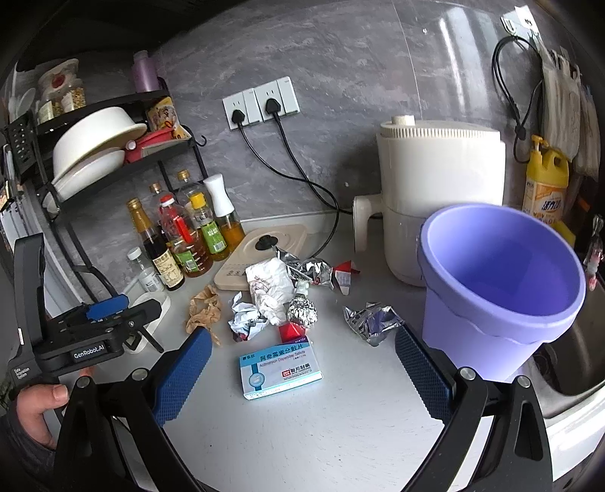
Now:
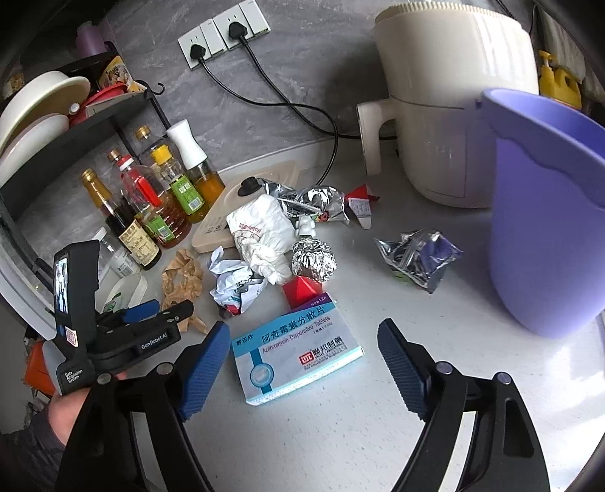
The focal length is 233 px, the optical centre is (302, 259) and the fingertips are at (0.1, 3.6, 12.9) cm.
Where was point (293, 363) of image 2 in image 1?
[277, 375]
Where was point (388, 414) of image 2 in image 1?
[329, 416]
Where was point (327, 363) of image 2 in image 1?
[298, 378]
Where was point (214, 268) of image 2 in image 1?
[235, 307]
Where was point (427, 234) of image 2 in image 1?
[378, 307]
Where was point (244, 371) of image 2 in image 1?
[245, 376]
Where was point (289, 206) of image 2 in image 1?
[292, 271]
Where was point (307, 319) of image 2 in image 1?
[291, 350]
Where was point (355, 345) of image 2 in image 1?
[316, 370]
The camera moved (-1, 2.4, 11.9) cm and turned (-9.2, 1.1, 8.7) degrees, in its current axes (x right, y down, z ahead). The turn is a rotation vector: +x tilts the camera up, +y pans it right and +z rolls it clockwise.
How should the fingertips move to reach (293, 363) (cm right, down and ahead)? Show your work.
Match in image 1: (277, 375)
Lens distortion: too large to triangulate
Depth by eye ≈ 17.2 cm
Right of the camera ≈ -0.7 cm
Down from the camera ≈ 8.3 cm
From the fingertips = (right, down, depth) - fingertips = (-0.7, 8.3, 17.2) - (0.1, 3.6, 12.9) = (-0.8, 4.7, 4.3) cm
Between the fingers? no
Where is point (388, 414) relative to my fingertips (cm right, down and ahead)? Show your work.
Match in image 1: (329, 416)
Lens distortion: too large to triangulate
Depth by eye ≈ 13.8 cm
Right of the camera ≈ 6.4 cm
Down from the camera ≈ 11.6 cm
From the fingertips = (right, down, depth) - fingertips = (6.4, 11.6, 13.8) - (0.1, 3.6, 12.9) = (6.3, 8.0, 0.9) cm
Between the fingers? no
